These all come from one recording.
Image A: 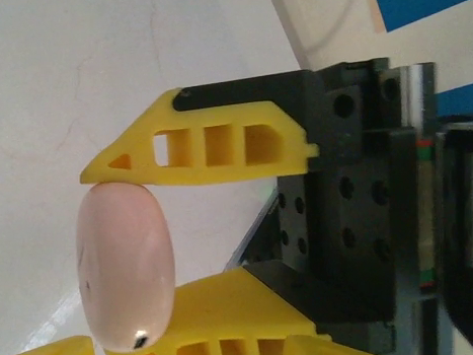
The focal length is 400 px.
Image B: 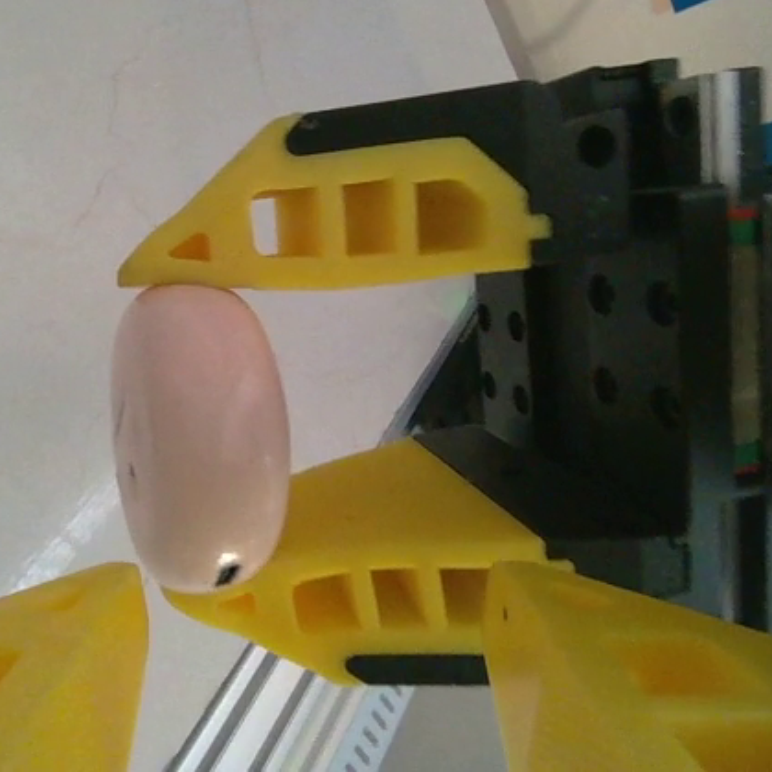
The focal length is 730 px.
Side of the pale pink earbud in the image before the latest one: left.
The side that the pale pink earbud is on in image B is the left.
